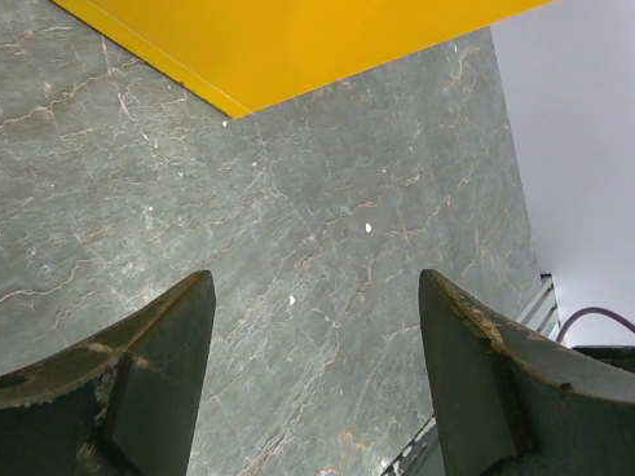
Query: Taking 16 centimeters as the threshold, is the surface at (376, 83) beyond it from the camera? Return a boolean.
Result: True
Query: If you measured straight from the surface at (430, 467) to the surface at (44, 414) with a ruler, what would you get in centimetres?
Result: 35.9 centimeters
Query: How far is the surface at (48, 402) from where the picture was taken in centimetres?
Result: 5.9 centimeters
